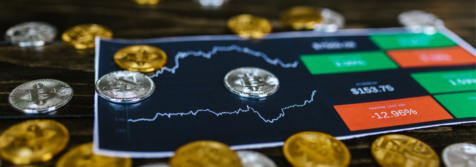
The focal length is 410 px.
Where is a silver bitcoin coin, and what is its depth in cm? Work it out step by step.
Position in the image: (40, 96)
Edges: (8, 100), (72, 91)
Size in the image = sqrt((72 - 8)^2 + (100 - 91)^2) = 65 px
Real size ≈ 4.1 cm
Depth = focal length * real size / size in the image = 410 * 4.1 / 65 = 25.9 cm
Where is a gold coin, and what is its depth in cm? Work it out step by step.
Position in the image: (140, 58)
Edges: (114, 57), (166, 58)
Size in the image = sqrt((166 - 114)^2 + (58 - 57)^2) = 52 px
Real size ≈ 3.9 cm
Depth = focal length * real size / size in the image = 410 * 3.9 / 52 = 30.8 cm
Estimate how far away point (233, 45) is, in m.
0.34
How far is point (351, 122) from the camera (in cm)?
26.5
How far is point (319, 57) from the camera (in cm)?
33.1
